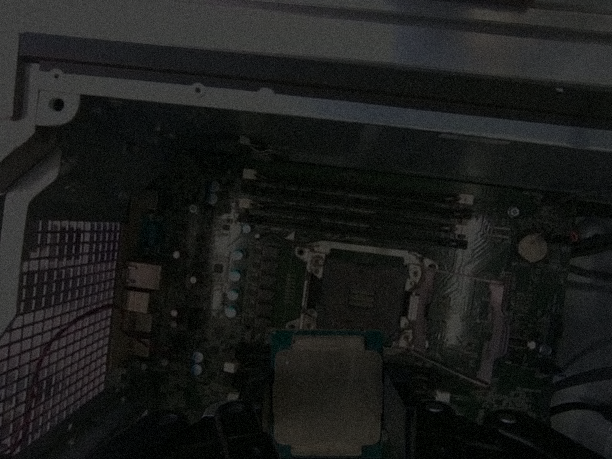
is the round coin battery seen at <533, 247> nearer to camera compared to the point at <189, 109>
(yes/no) no
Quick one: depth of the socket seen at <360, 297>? about 27.3 cm
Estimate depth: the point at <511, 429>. about 10.0 cm
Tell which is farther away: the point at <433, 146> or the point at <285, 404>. the point at <433, 146>
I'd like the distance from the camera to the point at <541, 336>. about 27.0 cm
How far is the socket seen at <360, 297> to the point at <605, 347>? about 19.0 cm
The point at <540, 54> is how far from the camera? about 28.9 cm
